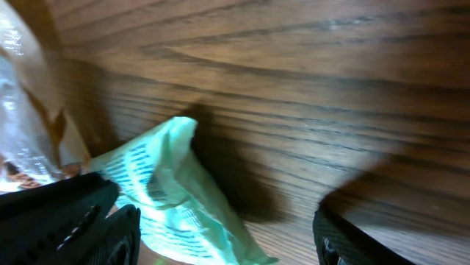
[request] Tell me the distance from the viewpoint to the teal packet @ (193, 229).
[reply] Approximately 10.8 cm
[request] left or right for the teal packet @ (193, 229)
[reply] Left
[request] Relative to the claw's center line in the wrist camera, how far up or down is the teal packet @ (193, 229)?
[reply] Down by 1.4 cm
